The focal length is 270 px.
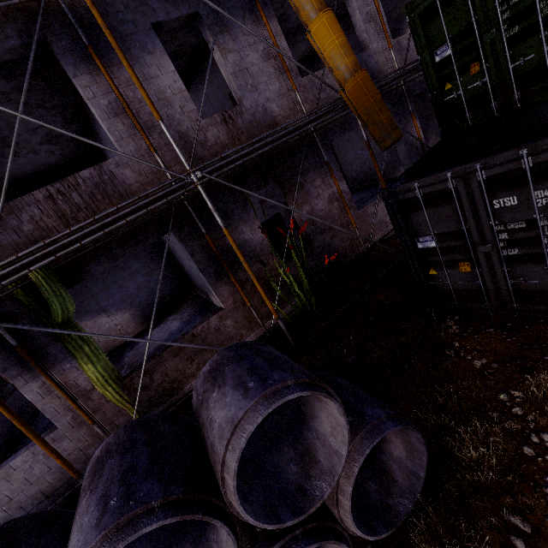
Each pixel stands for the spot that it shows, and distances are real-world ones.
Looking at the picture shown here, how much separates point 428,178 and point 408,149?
254 inches

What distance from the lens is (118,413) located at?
19.4 feet

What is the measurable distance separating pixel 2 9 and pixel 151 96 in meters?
2.48

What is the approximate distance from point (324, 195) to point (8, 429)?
498 inches

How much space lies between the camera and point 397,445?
130 inches

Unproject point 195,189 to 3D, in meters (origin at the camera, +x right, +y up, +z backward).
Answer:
(-1.81, 1.95, -6.34)

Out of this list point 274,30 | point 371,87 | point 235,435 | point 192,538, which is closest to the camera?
point 235,435

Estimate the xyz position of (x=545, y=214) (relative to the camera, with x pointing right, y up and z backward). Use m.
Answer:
(3.36, 0.74, -3.39)

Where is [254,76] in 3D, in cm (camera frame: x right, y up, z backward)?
(-48, 490, -680)

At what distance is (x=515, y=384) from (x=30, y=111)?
467 inches

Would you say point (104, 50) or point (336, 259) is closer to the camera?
point (104, 50)

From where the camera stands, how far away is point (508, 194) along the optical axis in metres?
3.53

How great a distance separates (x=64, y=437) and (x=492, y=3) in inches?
430

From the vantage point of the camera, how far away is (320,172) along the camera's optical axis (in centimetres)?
784

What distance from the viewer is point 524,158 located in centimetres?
320

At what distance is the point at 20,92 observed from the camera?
6.57 m

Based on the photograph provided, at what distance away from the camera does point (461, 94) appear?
5.38 metres

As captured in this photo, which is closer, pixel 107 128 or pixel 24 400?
pixel 107 128

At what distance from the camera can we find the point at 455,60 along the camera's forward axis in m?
5.22

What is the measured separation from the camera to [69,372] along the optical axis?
548cm

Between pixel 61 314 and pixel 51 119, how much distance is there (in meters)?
6.74

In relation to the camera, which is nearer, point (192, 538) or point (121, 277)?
point (192, 538)

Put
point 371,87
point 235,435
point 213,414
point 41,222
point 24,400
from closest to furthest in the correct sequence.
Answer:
point 235,435 < point 213,414 < point 371,87 < point 41,222 < point 24,400
